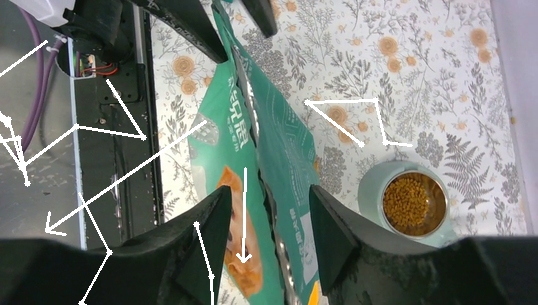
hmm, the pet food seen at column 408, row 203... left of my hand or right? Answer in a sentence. To reach the pet food seen at column 408, row 203, the hand has to go right.
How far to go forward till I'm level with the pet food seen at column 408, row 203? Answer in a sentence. Only counting the approach direction, the pet food seen at column 408, row 203 is forward of the fingertip plane by 0.171 m.
